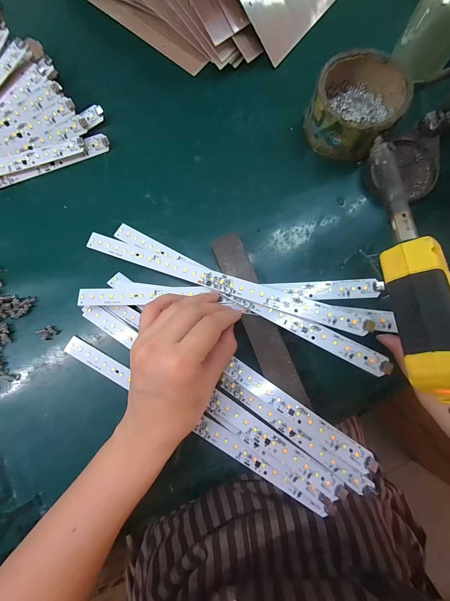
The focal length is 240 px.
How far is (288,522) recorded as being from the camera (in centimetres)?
25.9

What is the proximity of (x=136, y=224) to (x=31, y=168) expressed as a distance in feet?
0.454

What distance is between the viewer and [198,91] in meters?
0.278

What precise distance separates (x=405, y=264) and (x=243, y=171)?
7.62 inches

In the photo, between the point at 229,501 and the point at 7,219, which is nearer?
the point at 7,219

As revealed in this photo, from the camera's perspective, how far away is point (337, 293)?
0.215 m

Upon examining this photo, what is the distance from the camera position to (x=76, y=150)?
26.4 cm

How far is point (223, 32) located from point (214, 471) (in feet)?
1.479

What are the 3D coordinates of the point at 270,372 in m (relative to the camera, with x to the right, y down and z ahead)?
(0.042, 0.066, 0.217)

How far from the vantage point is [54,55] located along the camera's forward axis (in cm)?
28.8

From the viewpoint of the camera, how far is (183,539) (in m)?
0.284

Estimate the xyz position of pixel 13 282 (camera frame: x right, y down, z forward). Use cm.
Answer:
(-22.8, -1.9, 25.3)

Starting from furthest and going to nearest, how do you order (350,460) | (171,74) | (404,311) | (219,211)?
(171,74) > (219,211) > (350,460) > (404,311)

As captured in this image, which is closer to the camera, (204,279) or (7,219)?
(204,279)

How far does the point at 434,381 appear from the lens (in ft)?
0.385

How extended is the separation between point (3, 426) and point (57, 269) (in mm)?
164

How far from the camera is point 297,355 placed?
9.15 inches

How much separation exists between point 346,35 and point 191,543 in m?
0.636

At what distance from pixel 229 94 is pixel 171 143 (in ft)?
0.295

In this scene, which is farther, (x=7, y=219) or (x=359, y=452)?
(x=7, y=219)

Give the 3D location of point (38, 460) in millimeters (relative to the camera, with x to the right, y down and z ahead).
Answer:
(-180, 155, 227)

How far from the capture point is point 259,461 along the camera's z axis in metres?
0.213

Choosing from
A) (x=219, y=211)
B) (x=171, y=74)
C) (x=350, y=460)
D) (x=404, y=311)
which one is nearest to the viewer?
(x=404, y=311)
